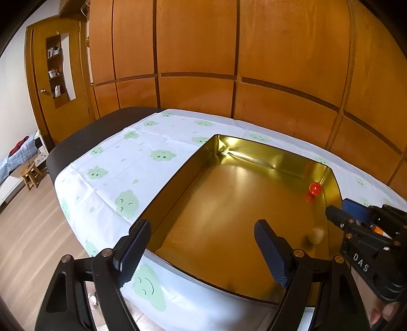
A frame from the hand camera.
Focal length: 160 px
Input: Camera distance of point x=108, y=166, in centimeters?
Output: approximately 33.6 cm
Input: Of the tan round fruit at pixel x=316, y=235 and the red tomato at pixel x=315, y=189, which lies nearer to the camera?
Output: the tan round fruit
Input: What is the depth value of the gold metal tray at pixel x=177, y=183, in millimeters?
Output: approximately 245 mm
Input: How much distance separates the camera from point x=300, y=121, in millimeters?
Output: approximately 434 mm
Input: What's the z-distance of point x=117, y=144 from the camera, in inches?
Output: approximately 16.4 in
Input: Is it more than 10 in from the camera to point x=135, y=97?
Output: yes
